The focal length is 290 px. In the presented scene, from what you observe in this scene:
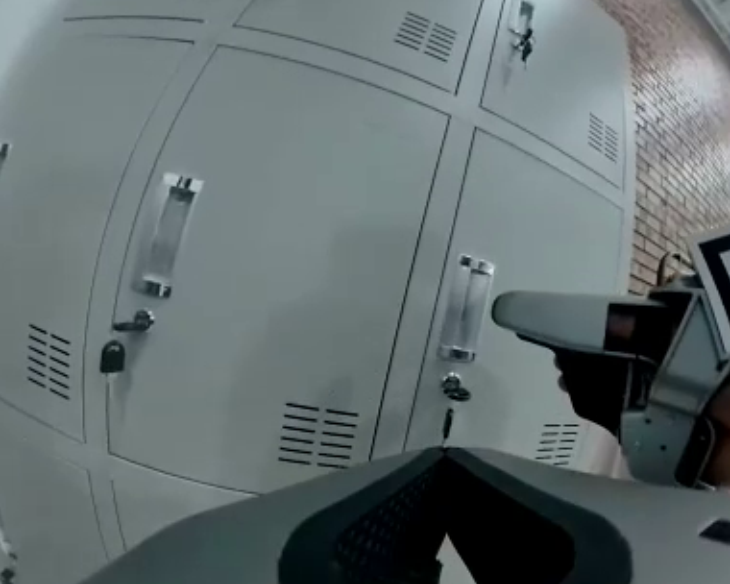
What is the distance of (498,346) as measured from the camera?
0.277 metres

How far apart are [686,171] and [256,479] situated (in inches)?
79.60

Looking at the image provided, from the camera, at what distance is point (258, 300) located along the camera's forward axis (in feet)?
0.833

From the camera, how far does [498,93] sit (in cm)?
28.3

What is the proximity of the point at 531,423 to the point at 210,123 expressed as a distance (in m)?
0.460

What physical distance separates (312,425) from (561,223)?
13.82 inches

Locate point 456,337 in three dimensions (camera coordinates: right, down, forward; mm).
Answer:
(88, 45, 272)

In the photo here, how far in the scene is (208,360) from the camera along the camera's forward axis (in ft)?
0.815

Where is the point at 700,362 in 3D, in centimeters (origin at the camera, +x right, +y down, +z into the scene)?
(14.6, 3.2, 7.2)

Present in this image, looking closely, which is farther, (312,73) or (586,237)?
(586,237)

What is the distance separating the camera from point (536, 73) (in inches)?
11.45

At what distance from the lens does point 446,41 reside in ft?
0.909

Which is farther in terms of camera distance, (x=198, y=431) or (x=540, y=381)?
(x=540, y=381)

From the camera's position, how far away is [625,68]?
0.316m

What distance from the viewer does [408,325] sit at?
10.52 inches

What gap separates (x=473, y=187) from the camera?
27.7 centimetres

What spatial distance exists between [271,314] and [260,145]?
152 mm

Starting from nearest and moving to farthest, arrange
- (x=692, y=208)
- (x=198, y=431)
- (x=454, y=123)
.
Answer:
(x=198, y=431) < (x=454, y=123) < (x=692, y=208)

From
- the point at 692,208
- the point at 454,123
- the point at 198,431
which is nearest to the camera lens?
the point at 198,431

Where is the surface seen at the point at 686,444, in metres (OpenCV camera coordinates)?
(0.150, 0.077, 0.074)

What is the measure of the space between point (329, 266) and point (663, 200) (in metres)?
1.493

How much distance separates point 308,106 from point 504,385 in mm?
348
